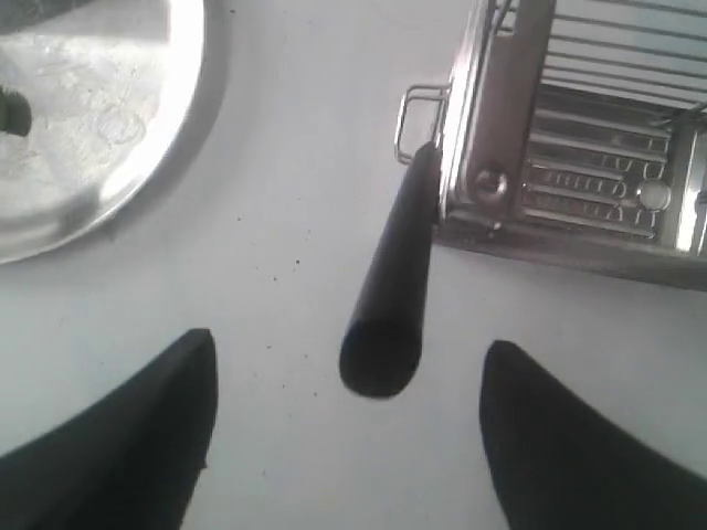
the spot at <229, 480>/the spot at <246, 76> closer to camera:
the spot at <229, 480>
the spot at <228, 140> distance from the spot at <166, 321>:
116 millimeters
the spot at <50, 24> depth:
340 millimeters
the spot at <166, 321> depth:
330 millimeters
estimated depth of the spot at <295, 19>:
339 millimeters
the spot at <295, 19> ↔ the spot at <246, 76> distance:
47 millimeters
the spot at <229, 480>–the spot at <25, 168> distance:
320 millimeters
